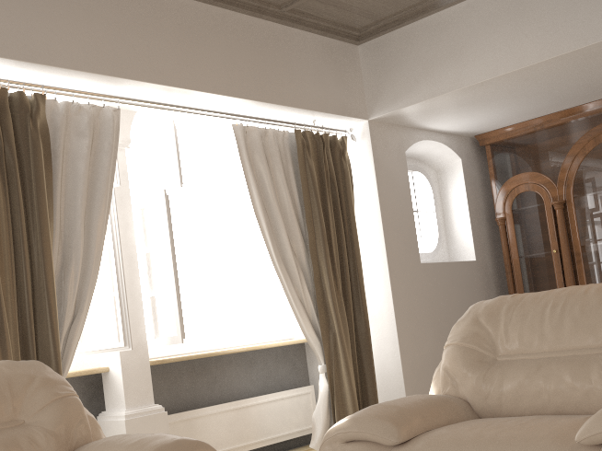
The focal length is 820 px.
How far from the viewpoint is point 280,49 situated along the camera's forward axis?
17.6ft

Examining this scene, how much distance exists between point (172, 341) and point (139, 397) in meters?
0.37

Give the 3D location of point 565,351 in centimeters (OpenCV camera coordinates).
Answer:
(94, 45, 287)

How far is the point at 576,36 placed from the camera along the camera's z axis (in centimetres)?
487

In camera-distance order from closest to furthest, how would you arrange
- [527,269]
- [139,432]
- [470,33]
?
[139,432], [470,33], [527,269]

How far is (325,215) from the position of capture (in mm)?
5536

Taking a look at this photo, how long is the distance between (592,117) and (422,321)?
6.78 feet

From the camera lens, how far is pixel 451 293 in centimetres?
633

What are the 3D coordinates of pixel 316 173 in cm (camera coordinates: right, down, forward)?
(10, -35, 557)

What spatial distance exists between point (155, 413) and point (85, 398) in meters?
0.47

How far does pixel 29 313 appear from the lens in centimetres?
386

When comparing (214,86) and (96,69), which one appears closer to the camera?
(96,69)

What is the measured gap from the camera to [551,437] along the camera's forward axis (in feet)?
7.66

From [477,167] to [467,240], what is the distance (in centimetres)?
66

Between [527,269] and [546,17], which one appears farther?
[527,269]

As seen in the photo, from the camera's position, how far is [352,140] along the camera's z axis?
602cm

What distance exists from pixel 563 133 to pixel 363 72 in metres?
1.73

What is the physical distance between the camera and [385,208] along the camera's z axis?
232 inches

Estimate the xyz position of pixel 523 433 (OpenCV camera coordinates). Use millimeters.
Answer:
(673, 628, 2427)

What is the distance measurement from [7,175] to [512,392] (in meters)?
2.54

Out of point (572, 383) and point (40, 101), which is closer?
point (572, 383)

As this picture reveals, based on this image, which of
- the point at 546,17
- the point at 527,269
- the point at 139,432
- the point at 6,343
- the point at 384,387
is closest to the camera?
the point at 6,343

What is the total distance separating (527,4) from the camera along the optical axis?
5.09 metres
